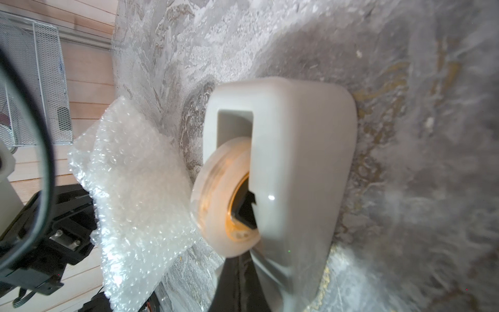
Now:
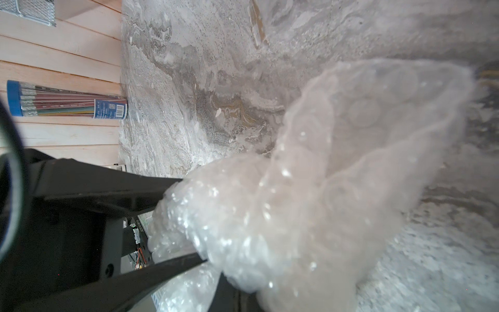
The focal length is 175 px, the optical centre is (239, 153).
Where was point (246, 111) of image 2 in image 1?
hidden
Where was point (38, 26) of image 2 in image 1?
[67, 148]
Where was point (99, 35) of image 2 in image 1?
hidden
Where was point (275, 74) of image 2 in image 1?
[169, 124]
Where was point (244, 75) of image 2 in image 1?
[161, 130]
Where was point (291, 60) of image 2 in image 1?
[170, 114]
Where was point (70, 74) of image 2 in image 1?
hidden
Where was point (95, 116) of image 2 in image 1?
hidden
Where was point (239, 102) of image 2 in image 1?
hidden
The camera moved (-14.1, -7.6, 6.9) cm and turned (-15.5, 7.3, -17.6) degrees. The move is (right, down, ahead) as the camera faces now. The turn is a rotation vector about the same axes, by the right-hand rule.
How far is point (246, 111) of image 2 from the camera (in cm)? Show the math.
In image 1: hidden, so can't triangulate
Depth by eye ≈ 18.1 cm
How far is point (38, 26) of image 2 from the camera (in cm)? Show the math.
In image 1: (67, 148)
Lens distortion: small, but non-square pixels can throw off triangulation
Depth by eye ≈ 40.7 cm
